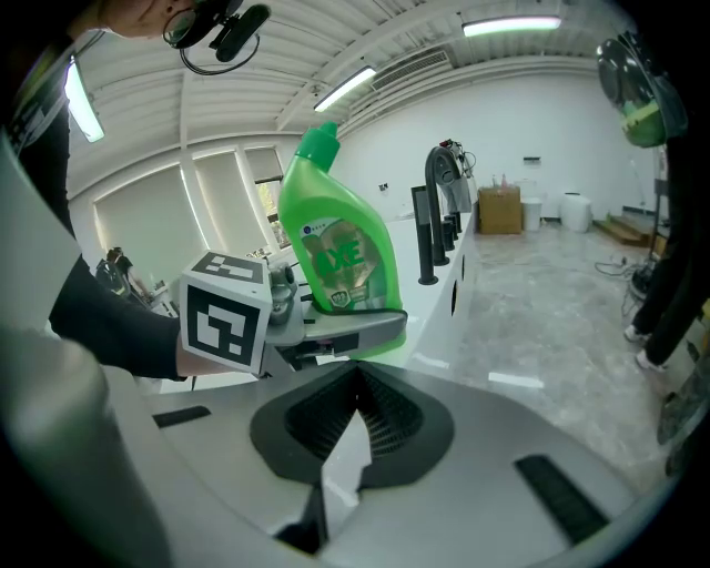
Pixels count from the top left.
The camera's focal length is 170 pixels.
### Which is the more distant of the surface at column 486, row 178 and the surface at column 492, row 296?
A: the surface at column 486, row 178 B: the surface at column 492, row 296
A: the surface at column 486, row 178

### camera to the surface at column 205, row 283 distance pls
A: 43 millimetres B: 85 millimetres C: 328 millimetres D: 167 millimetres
B: 85 millimetres

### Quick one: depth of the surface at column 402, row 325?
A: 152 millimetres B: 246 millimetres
A: 152 millimetres

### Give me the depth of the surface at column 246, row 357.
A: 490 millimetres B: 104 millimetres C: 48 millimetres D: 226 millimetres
B: 104 millimetres

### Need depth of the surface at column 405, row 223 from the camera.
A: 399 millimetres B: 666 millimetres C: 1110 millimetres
C: 1110 millimetres

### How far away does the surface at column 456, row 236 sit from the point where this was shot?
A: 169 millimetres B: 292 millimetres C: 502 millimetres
C: 502 millimetres

